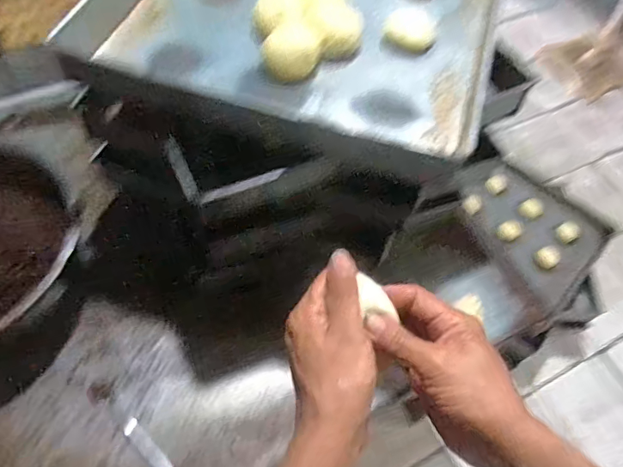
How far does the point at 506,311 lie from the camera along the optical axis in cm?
143.5

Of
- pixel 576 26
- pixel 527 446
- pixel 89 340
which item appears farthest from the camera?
pixel 576 26

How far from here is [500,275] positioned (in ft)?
4.706

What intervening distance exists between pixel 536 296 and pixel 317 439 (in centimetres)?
131.1

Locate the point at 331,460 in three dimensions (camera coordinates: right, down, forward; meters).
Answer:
(0.013, 0.148, 0.311)

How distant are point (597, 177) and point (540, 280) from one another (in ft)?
2.987

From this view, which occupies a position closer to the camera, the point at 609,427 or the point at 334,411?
the point at 334,411

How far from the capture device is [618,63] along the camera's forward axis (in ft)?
7.634

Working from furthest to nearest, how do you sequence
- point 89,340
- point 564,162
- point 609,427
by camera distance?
point 564,162, point 609,427, point 89,340

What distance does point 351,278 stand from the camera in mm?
356

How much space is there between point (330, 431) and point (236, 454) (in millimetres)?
379

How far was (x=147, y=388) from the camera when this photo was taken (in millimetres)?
657

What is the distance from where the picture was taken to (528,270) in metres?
1.433

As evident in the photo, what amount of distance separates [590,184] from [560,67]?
51.3 cm

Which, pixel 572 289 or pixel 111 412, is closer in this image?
pixel 111 412

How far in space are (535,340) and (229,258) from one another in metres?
1.117

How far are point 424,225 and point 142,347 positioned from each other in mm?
456

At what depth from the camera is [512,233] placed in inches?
56.29

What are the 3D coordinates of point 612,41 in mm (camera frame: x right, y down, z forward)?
(1414, -903, 2267)

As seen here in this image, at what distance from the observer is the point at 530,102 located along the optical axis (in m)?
2.081

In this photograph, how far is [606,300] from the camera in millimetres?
1630

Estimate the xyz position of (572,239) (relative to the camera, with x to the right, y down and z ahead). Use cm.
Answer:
(77.3, 1.9, 141.8)

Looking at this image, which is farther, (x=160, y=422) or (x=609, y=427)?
(x=609, y=427)
